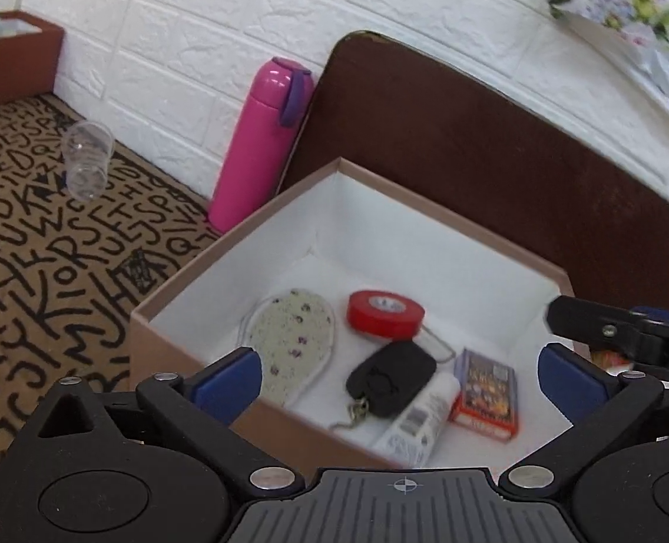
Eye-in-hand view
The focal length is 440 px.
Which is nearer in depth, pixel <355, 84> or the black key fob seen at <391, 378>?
the black key fob seen at <391, 378>
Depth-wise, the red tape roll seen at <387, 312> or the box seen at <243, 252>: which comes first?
the box
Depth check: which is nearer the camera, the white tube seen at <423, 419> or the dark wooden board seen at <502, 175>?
the white tube
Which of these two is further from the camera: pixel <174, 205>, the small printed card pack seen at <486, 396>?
pixel <174, 205>
